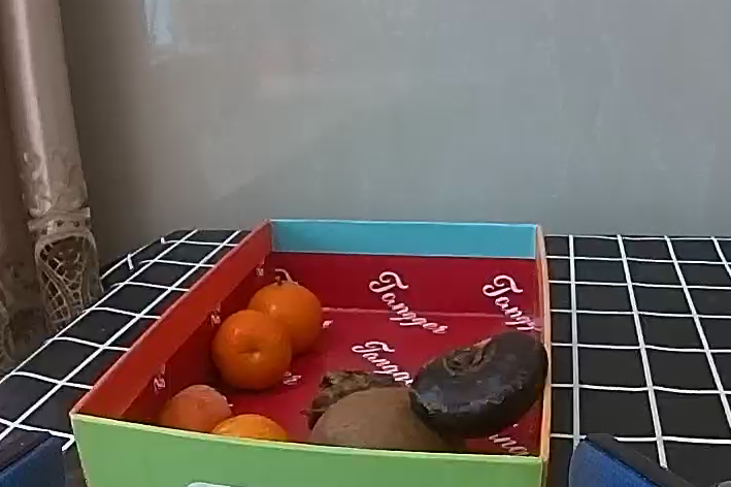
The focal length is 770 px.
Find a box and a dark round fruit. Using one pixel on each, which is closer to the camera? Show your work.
Box: at (403, 293), depth ≈ 46.1 cm
Dark round fruit: at (484, 387), depth ≈ 25.6 cm
Compare the depths: 25.6 < 46.1
Closer to the camera: dark round fruit
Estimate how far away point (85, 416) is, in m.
0.26
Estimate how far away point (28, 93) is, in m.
0.61
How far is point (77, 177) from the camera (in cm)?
65.4
